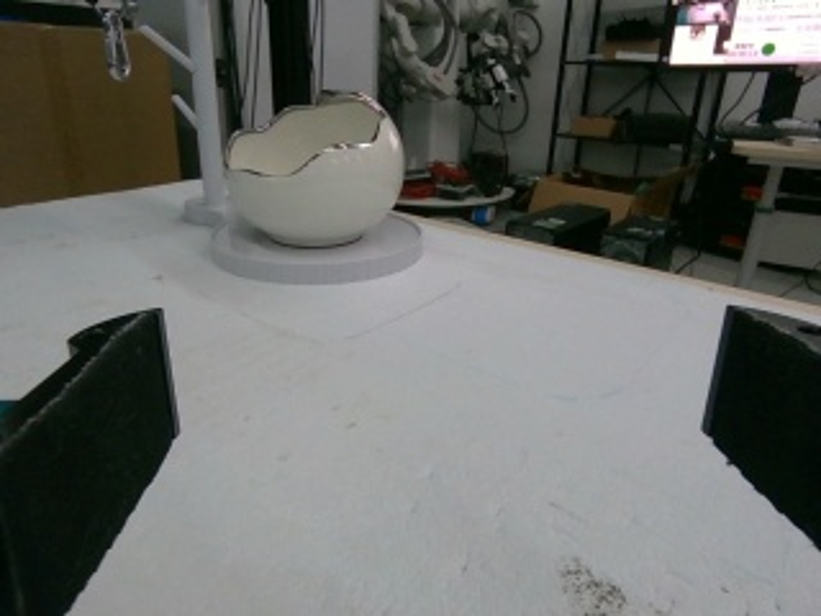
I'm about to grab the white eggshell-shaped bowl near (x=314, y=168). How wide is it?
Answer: 12.4 centimeters.
